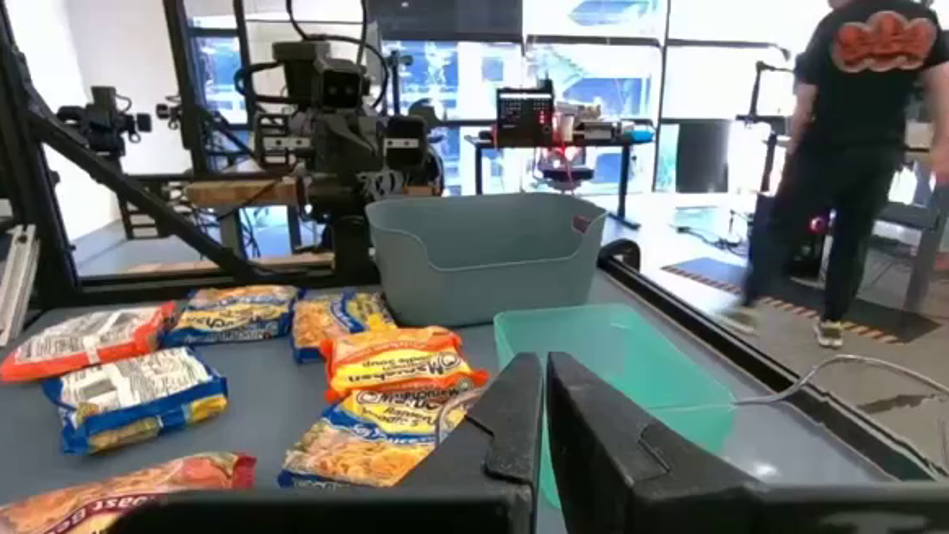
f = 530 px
Suppose a gust pushed the red-and-yellow noodle packet at pixel <406, 358> leftward in the camera's view. Would that bring it nearer to the red ramen packet at pixel <44, 531> side to side?
yes

In a depth map where nearer surfaces are rendered brighter, which of the red ramen packet at pixel <44, 531> or the red-and-yellow noodle packet at pixel <406, 358> would appear brighter?
the red ramen packet

Scanning the image from right to left, would you reach the red-and-yellow noodle packet at pixel <406, 358> after or before the gripper?
after

Suppose someone insists the red-and-yellow noodle packet at pixel <406, 358> is not farther from the camera than the red ramen packet at pixel <44, 531>. Are they right or wrong?
wrong

If I crop the image to keep only what lies left of the gripper, will the red ramen packet at pixel <44, 531> still be in the crop?
yes

